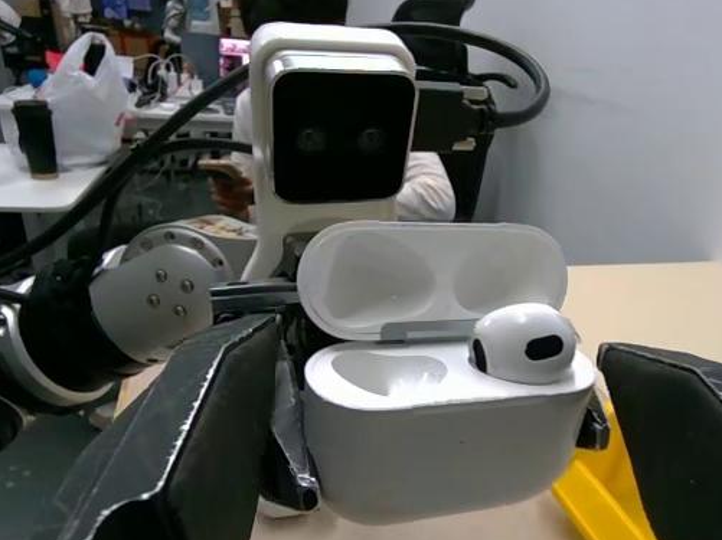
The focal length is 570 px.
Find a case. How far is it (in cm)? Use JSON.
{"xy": [415, 435], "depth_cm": 8.9}
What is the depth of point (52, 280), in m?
0.248
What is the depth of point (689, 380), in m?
0.075
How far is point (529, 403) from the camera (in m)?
0.093
